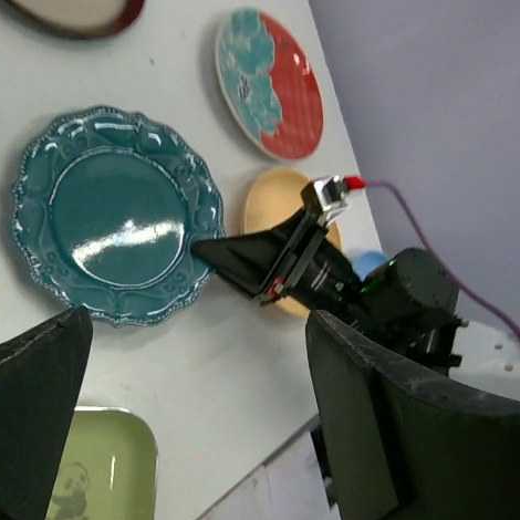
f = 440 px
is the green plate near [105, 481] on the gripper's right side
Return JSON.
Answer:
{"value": false}
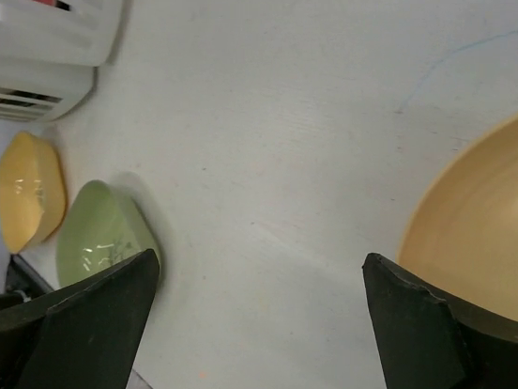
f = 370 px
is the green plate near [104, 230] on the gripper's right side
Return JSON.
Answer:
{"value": false}
